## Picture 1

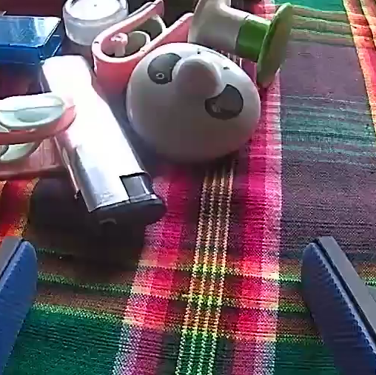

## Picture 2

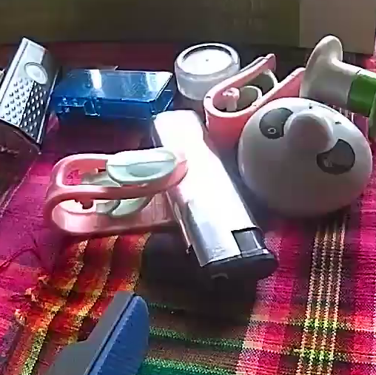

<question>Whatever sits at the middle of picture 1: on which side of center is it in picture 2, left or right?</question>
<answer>Right</answer>
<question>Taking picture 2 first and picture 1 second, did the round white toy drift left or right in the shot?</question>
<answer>Left</answer>
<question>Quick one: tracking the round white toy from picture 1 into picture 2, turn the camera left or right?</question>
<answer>Right</answer>
